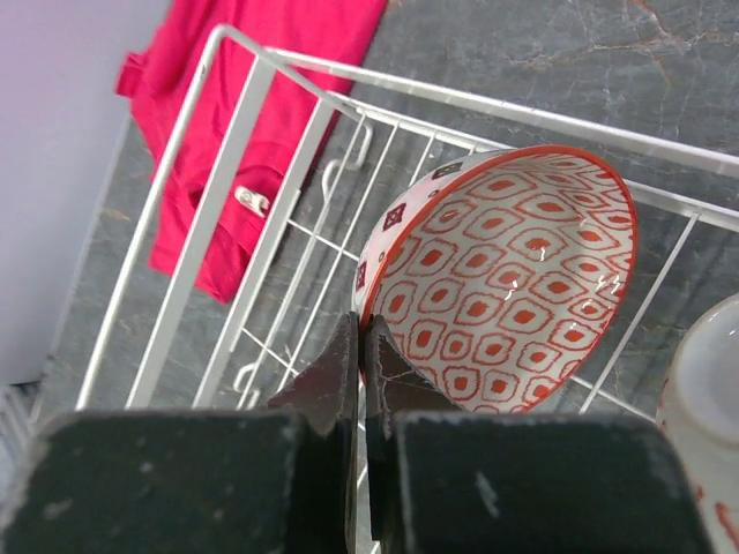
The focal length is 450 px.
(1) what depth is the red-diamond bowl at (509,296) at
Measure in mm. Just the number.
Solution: 195
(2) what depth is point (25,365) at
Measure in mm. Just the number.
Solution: 641
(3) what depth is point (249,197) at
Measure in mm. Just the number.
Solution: 340
